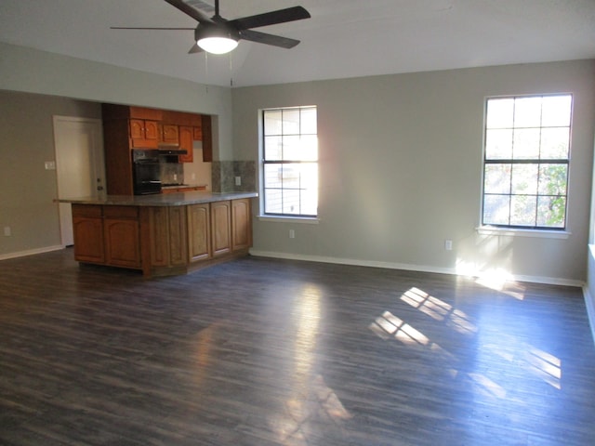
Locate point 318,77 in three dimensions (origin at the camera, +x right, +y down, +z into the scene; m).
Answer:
(0.28, -1.93, 6.14)

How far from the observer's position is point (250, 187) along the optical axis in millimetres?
6934

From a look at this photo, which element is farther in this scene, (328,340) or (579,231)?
(579,231)

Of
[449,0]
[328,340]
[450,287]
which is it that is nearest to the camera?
[328,340]

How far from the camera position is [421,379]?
9.64ft

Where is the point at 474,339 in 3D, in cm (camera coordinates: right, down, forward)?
(137, 90, 358)

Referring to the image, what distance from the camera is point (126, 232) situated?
5.56 meters

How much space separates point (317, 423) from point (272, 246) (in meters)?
4.47

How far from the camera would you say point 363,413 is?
2.54m

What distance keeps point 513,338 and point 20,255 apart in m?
6.52

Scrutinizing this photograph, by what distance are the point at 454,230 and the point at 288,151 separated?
254 cm

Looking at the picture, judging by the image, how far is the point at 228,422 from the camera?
8.09 feet

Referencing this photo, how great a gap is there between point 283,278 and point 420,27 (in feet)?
10.4

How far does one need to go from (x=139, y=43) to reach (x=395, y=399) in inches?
178

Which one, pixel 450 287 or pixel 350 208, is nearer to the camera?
pixel 450 287

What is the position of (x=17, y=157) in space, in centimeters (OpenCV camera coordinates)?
(-401, -94, 663)

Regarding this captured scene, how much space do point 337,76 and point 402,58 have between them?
0.93 metres

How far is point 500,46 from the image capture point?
490cm

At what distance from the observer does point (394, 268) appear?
5.98 metres

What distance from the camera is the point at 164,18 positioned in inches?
185

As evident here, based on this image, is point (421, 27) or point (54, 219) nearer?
point (421, 27)

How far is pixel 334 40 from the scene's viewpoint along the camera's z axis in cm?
541

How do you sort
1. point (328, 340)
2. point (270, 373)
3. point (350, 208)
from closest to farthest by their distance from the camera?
point (270, 373) → point (328, 340) → point (350, 208)
